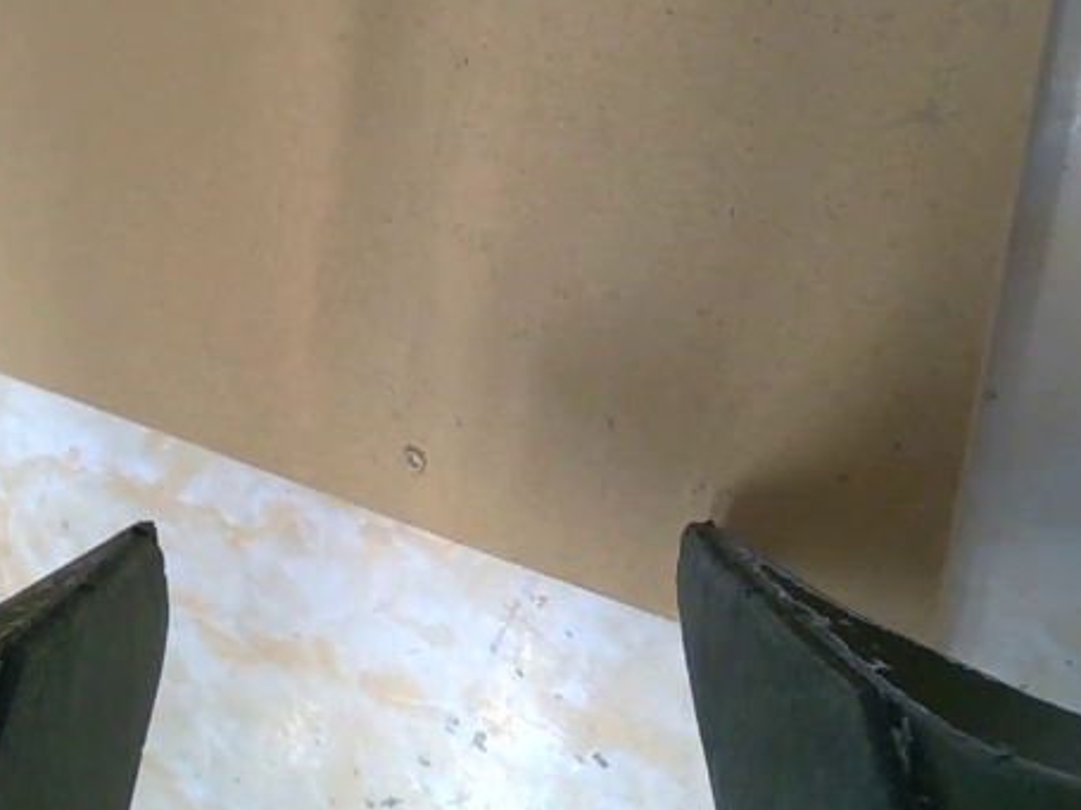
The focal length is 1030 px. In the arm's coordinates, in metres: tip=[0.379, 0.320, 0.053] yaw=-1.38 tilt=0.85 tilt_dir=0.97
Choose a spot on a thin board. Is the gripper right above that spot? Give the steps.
Thin board: pixel (438, 155)
Going straight down, the gripper lands at: (547, 477)
Error right in the image ~ -0.021 m
Error up in the image ~ 0.053 m
Image right, in the arm's axes = (cos(yaw), sin(yaw)) = (cos(-1.38), sin(-1.38)) = (0.190, -0.982)
Image up, in the arm's axes = (-sin(yaw), cos(yaw)) = (0.982, 0.190)
Move = error right * image right + error up * image up = -0.021 * (0.190, -0.982) + 0.053 * (0.982, 0.190) = (0.048, 0.031) m
Target = tip + move = (0.379, 0.320) + (0.048, 0.031) = (0.427, 0.351) m
Length of the move = sqrt(0.048**2 + 0.031**2) = 0.057 m
Lined up (within 0.02 m)? 0.057 >= 0.02, so no
